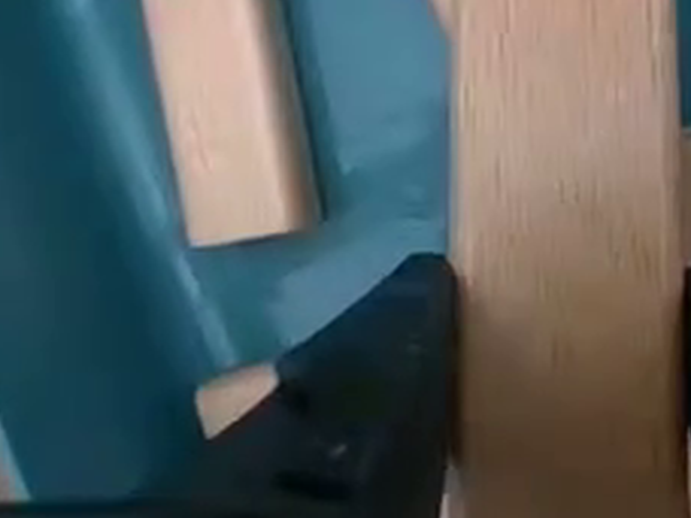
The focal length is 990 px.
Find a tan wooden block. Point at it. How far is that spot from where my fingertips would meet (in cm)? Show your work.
Where the fingertips would meet: at (581, 323), depth: about 11.0 cm
Tan wooden block: at (556, 204), depth: about 10.1 cm
Ahead = object depth - fingertip depth = 10.1 - 11.0 = -0.9 cm
Right of the fingertips: about -0.3 cm
Down from the fingertips: about -1.4 cm
Straight-line distance = sqrt(ahead^2 + right^2 + down^2) = sqrt((-0.9)^2 + (-0.3)^2 + (-1.4)^2) = 1.7 cm
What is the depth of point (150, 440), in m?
0.187
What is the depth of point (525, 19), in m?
0.104
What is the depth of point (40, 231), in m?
0.184
